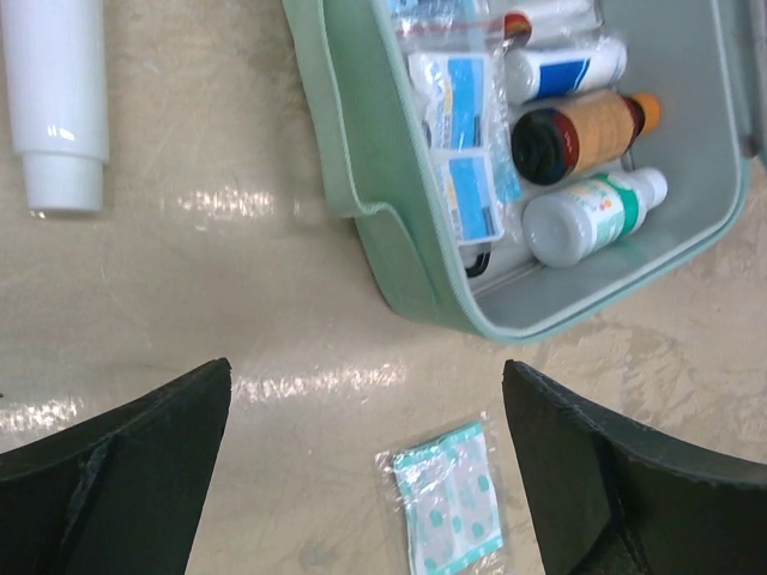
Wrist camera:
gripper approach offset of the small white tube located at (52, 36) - 10.2 centimetres
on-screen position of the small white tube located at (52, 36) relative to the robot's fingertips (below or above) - above
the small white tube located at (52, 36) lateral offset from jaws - left by 11.5 centimetres
